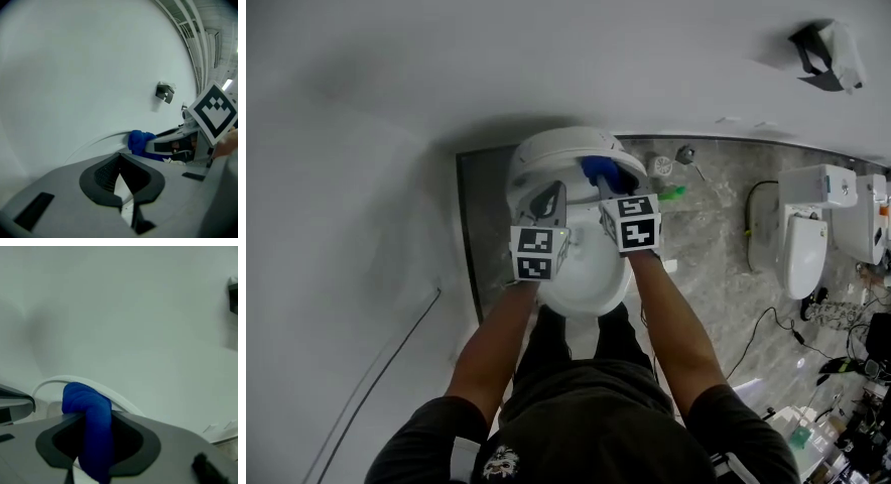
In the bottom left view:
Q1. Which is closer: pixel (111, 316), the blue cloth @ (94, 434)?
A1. the blue cloth @ (94, 434)

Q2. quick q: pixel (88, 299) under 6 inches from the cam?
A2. no

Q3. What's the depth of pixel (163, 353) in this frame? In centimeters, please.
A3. 29.1 centimeters

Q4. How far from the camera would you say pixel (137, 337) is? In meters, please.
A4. 0.289 meters

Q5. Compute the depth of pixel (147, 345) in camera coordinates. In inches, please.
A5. 11.4 inches

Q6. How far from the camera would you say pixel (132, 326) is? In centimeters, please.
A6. 28.6 centimeters

